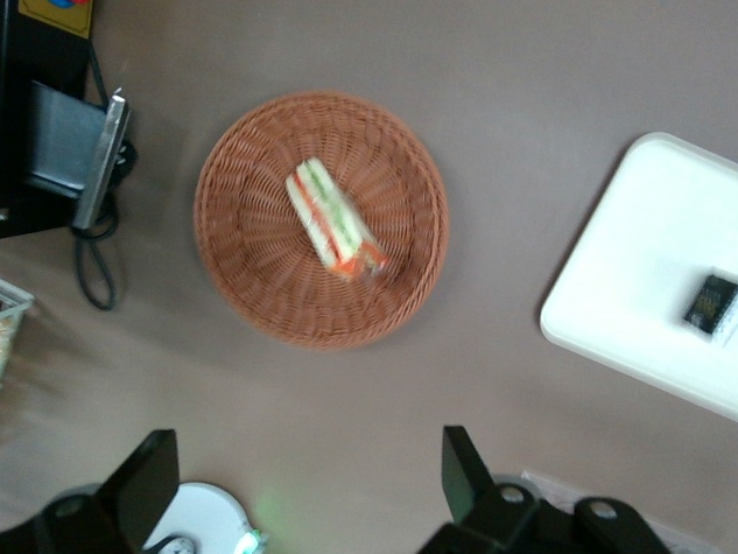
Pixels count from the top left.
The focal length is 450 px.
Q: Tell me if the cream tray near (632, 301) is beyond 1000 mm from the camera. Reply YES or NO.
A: NO
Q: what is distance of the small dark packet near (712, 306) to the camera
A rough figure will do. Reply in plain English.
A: It's 525 mm away.
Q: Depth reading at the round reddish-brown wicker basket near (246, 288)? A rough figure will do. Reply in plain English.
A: The camera is 569 mm from the round reddish-brown wicker basket near (246, 288).
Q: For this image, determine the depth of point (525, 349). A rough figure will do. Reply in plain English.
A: About 588 mm from the camera.
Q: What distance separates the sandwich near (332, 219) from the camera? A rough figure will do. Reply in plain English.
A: The sandwich near (332, 219) sits about 465 mm away.
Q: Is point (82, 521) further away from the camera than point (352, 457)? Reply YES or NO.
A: NO
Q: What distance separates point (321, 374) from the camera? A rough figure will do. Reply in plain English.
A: Point (321, 374) sits about 621 mm away.
